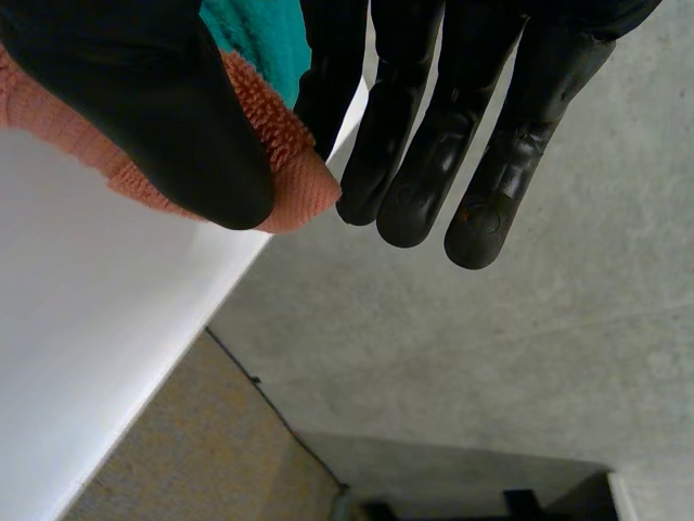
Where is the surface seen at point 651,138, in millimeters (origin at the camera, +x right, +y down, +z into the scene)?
(434, -167, 596)

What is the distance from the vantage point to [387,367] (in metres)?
1.001

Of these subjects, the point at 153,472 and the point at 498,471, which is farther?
the point at 498,471

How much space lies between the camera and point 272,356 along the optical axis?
43.03 inches

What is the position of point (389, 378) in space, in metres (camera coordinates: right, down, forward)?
(0.111, 0.289, 1.019)

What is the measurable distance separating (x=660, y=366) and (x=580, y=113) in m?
0.526

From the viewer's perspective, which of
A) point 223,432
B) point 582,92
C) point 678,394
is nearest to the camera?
point 582,92

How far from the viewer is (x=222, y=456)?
1.032 m

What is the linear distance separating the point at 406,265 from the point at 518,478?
0.712 m

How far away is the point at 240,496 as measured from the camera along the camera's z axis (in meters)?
1.060

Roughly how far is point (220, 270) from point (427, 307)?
0.664m

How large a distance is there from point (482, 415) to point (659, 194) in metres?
0.615

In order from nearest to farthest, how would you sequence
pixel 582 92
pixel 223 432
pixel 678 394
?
pixel 582 92 → pixel 678 394 → pixel 223 432

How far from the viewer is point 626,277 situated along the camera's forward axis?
2.364 feet

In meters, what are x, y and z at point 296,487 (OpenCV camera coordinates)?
(-0.136, 0.674, 1.240)

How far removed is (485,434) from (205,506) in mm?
681

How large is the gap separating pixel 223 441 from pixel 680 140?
3.538ft

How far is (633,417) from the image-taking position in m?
0.887

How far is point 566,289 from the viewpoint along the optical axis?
30.02 inches

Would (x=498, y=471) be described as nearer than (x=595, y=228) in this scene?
No

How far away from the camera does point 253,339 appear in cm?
107.5

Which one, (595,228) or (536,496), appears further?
(536,496)

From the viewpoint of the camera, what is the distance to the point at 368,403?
3.596 ft
